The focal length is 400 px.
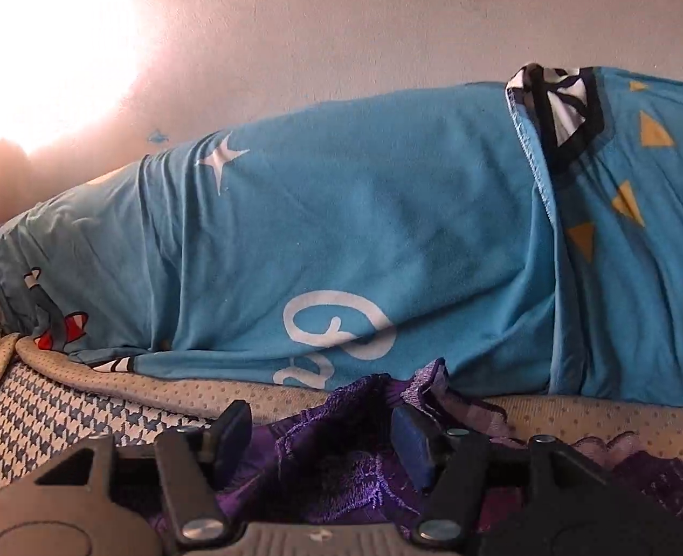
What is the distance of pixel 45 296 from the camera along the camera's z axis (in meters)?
0.387

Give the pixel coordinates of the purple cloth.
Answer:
(334,476)

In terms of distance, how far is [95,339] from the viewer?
358 mm

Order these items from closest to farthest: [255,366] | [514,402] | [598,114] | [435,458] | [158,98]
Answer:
[435,458]
[598,114]
[514,402]
[255,366]
[158,98]

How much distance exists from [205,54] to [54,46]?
25.6 cm

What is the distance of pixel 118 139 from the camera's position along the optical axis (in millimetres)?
374

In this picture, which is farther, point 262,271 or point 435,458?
point 262,271

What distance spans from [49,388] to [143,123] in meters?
0.290

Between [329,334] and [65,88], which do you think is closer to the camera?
[329,334]

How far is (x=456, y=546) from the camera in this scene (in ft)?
0.162

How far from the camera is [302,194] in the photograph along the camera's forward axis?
0.743 feet

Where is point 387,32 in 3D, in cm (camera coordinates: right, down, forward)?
(3.4, -17.2, 24.3)

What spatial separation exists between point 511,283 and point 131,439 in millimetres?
271

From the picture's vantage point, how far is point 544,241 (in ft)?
0.561

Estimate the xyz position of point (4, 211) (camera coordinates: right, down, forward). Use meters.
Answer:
(-0.582, -0.134, 0.512)

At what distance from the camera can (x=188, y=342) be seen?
0.291m

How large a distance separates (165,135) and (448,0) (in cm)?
28.2

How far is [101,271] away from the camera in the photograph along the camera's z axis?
12.91 inches
